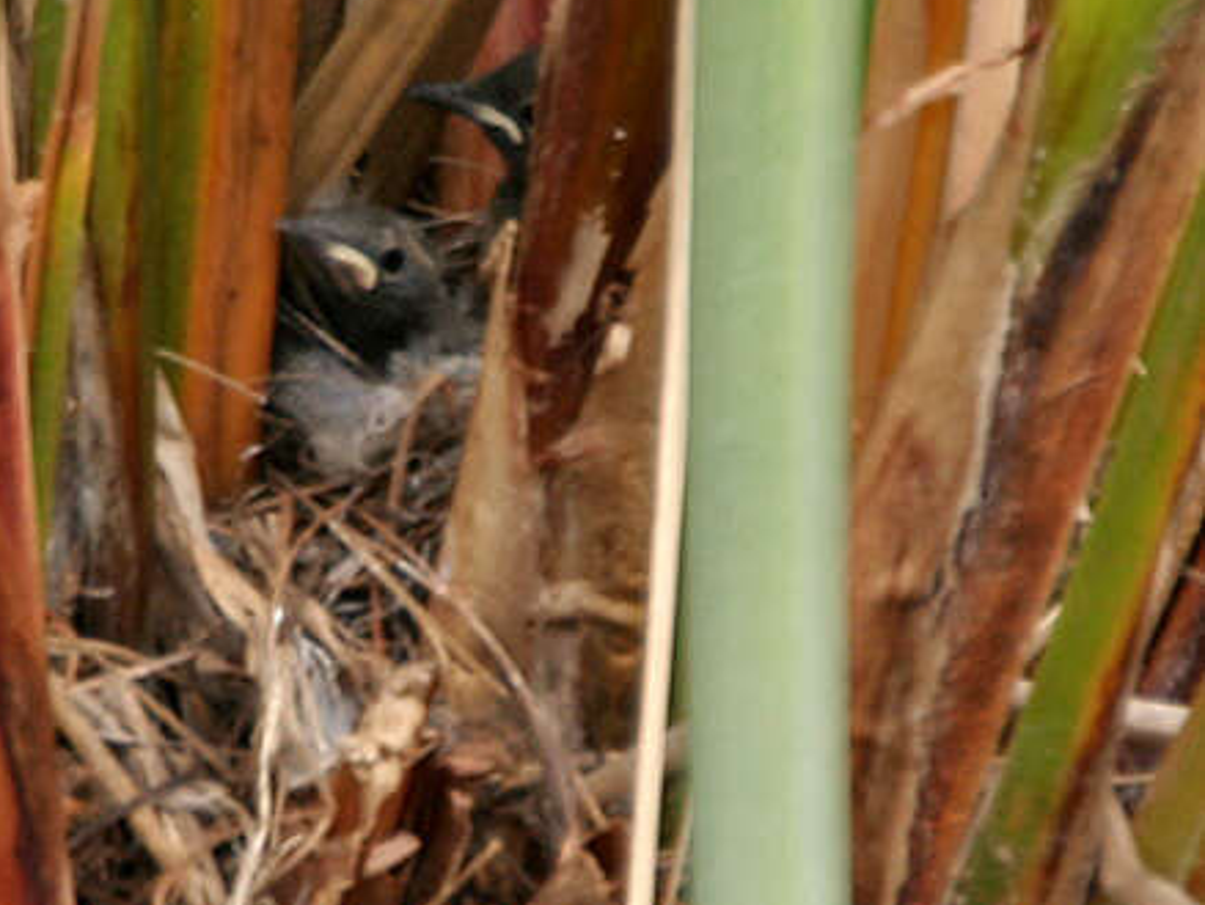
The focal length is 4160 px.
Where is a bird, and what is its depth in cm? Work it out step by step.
Location: (364, 334)
Edge pixels: (356, 474), (370, 204)
Apparent size = sqrt((370 - 356)^2 + (474 - 204)^2) = 270 px
True size ≈ 5.9 cm
Depth = focal length * true size / apparent size = 4160 * 5.9 / 270 = 90.9 cm
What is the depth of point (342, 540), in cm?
82.5
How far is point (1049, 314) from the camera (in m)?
0.655
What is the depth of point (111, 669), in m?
0.766
